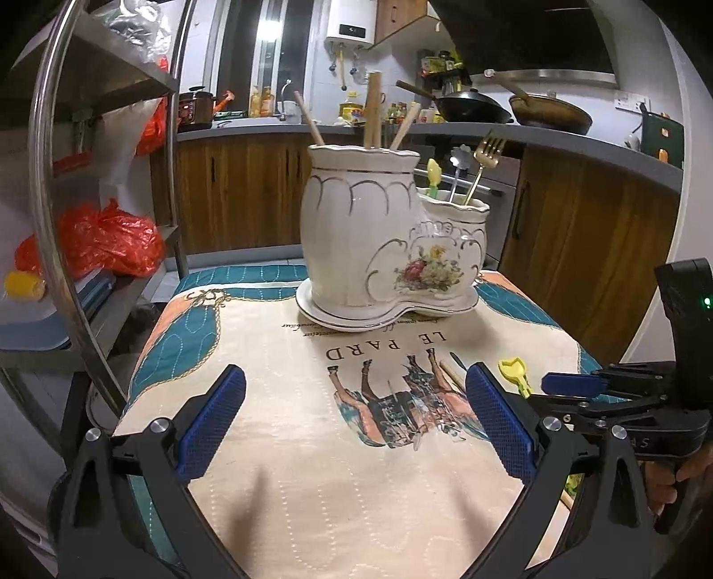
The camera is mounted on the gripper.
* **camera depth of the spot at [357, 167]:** 16.5 centimetres.
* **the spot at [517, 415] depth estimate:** 7.1 centimetres.
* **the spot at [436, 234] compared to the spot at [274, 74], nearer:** The spot at [436, 234].
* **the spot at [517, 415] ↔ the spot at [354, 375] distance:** 13.7 centimetres.
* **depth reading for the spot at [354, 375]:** 19.7 centimetres.
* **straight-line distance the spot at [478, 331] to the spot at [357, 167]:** 19.5 centimetres.
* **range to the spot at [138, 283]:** 38.5 centimetres.
